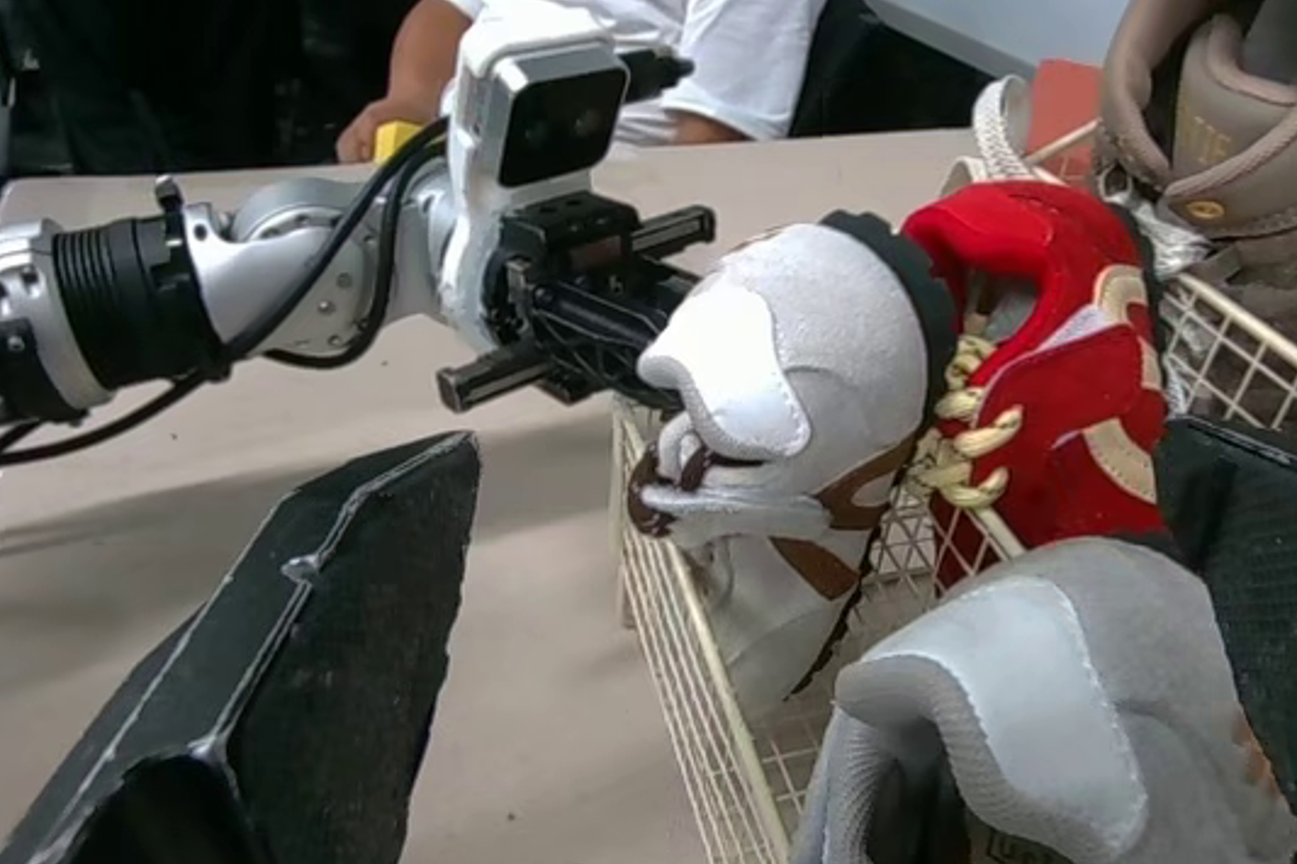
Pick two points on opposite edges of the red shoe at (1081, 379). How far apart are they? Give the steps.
Actual size ≈ 5.1 cm
Edge pixels: (952, 387), (1158, 375)
Size in pixels = sqrt((1158 - 952)^2 + (387 - 375)^2) = 206 px
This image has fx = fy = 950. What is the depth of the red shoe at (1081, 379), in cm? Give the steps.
Depth = focal length * actual size / size in pixels = 950 * 5.1 / 206 = 23.5 cm
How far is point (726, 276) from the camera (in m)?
0.22
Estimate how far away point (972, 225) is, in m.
0.24
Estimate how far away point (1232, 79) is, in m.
0.24
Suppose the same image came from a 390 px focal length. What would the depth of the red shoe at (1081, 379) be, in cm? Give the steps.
Depth = focal length * actual size / size in pixels = 390 * 5.1 / 206 = 9.7 cm
